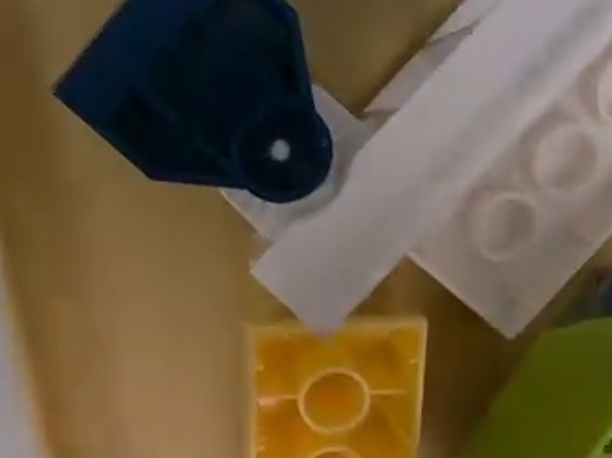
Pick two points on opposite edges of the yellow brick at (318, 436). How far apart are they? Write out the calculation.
Actual size ≈ 3.3 cm
Edges: (250, 437), (419, 436)
Apparent size = sqrt((419 - 250)^2 + (437 - 436)^2) = 169 px
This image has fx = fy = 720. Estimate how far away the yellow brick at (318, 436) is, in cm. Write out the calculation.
Depth = focal length * actual size / apparent size = 720 * 3.3 / 169 = 14.1 cm
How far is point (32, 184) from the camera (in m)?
0.141
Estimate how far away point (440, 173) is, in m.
0.103
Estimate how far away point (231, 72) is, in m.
0.106
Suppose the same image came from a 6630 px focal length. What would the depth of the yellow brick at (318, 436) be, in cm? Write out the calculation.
Depth = focal length * actual size / apparent size = 6630 * 3.3 / 169 = 129.5 cm
